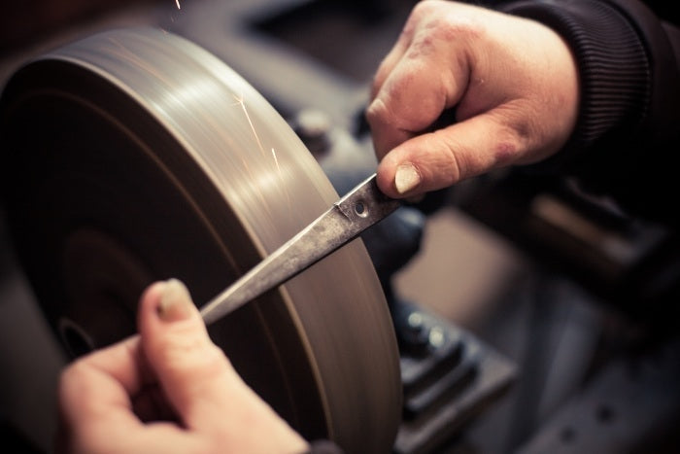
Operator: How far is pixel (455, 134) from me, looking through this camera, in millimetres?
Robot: About 413mm.
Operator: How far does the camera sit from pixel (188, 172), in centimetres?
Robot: About 37.2cm.
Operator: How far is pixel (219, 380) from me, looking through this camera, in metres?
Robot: About 0.330m.
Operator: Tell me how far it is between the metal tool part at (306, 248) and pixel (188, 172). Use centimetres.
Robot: About 5.5cm.
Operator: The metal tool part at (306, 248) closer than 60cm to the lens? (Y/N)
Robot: Y.
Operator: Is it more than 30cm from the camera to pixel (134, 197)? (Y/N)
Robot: Y.
